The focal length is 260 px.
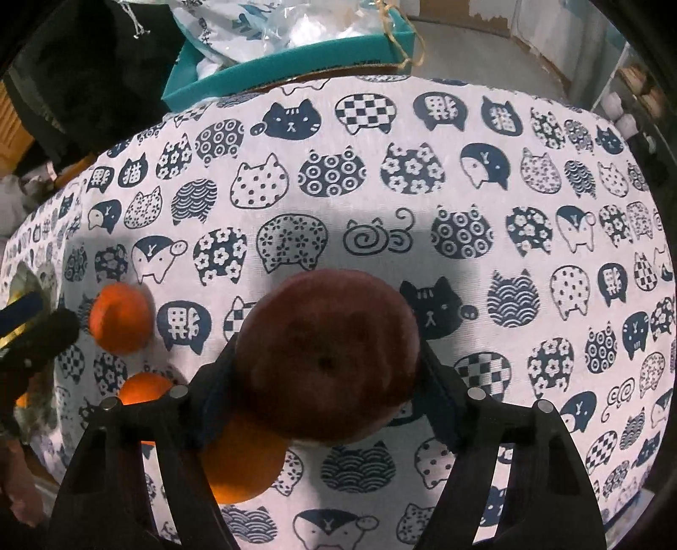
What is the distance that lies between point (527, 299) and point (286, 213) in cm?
15.5

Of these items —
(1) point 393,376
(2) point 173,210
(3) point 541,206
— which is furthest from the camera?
(2) point 173,210

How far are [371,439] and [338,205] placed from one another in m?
0.132

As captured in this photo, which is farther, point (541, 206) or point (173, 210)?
point (173, 210)

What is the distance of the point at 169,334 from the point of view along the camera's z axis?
0.140m

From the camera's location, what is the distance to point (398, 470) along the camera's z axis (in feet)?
0.355

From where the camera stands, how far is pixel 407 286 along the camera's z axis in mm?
137

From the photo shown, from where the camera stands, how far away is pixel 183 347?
0.138m

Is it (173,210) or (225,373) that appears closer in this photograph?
(225,373)

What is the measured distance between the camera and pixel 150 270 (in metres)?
0.151

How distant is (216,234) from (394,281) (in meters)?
0.112

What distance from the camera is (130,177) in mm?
172

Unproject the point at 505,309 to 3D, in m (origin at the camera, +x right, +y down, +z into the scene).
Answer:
(0.102, 0.020, 0.124)

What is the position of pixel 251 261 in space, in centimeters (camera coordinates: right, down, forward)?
(-4.4, -0.7, 14.9)

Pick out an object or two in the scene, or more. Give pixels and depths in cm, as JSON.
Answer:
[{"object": "cloth", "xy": [423, 212], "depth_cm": 14.3}, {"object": "dark red fruit", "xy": [328, 353], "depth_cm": 7.6}]

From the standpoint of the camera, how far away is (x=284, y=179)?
0.154 m

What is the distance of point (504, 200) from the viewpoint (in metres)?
0.136
